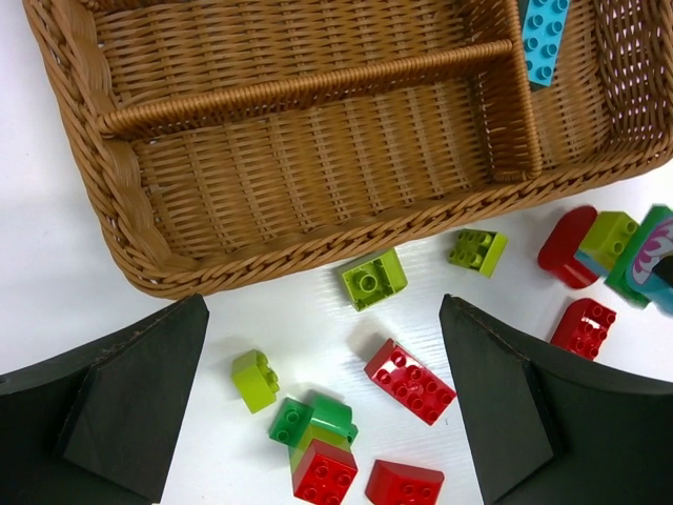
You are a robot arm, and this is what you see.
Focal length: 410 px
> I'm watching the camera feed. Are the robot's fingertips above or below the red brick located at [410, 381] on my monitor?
Above.
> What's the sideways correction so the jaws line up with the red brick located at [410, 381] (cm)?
5.8cm to the right.
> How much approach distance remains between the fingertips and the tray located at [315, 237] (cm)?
About 9.4cm.
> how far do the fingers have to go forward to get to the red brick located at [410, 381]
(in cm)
About 3.8cm.
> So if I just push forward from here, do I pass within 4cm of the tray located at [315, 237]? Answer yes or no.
No.
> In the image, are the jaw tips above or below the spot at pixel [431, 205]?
Below.
